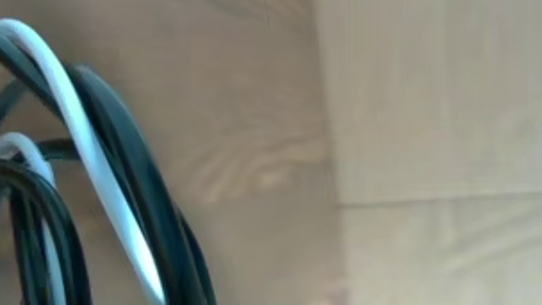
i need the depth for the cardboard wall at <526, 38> Around 77.1cm
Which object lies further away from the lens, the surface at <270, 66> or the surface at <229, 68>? The surface at <270, 66>
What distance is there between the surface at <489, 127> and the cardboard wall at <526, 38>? Around 11.9cm
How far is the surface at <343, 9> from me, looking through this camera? Around 86.3cm
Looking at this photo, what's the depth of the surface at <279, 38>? Around 74.1cm
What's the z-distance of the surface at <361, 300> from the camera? Around 88.1cm
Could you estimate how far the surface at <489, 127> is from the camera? Around 79.8cm
